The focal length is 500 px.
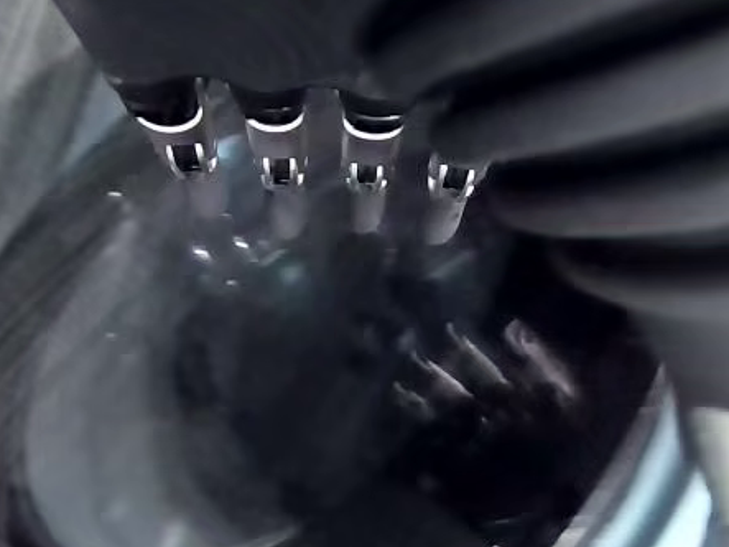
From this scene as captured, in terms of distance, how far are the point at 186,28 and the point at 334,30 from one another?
2.5 centimetres

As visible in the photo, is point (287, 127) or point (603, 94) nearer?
point (603, 94)

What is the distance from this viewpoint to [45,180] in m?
0.59

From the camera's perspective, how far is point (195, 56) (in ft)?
0.28

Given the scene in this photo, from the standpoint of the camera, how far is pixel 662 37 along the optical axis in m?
0.05

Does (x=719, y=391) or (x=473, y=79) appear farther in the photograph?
(x=719, y=391)

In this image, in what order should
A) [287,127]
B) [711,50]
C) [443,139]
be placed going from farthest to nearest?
[287,127] → [443,139] → [711,50]

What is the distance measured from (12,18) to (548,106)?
678 millimetres

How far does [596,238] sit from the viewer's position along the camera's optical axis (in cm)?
7.5

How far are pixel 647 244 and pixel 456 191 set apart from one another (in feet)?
0.32

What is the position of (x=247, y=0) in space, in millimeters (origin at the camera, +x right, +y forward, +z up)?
(-16, 73, 39)

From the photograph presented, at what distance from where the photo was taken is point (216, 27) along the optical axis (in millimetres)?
79

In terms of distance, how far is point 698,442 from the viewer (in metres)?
0.10

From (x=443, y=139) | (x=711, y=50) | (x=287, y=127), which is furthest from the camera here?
(x=287, y=127)

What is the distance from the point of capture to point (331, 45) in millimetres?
77

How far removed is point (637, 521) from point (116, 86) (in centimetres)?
21.4

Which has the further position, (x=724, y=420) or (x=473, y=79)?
(x=724, y=420)

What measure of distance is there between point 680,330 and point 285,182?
124 mm

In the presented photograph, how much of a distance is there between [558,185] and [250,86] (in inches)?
2.29

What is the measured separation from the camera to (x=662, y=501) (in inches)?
7.31

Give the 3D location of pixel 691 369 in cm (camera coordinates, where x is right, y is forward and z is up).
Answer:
(5.9, 8.7, -1.7)

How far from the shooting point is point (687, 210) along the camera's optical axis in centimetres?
6.2

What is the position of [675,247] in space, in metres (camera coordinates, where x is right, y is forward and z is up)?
(0.045, 0.070, 0.004)
